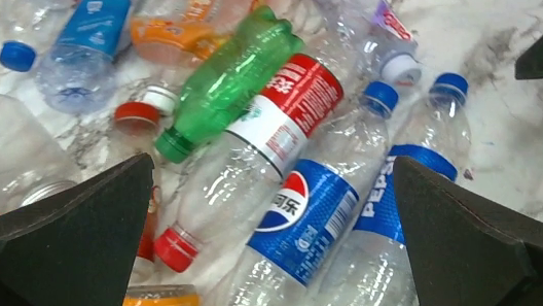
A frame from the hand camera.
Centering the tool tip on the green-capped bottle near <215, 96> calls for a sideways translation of 0.057 meters left.
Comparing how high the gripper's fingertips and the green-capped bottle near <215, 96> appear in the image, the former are lower.
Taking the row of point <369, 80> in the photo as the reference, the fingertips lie below it.
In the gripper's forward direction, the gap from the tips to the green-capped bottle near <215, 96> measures 0.151 meters.
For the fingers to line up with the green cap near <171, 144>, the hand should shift 0.096 meters left.
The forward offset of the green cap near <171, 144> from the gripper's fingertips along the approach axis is 0.122 meters.
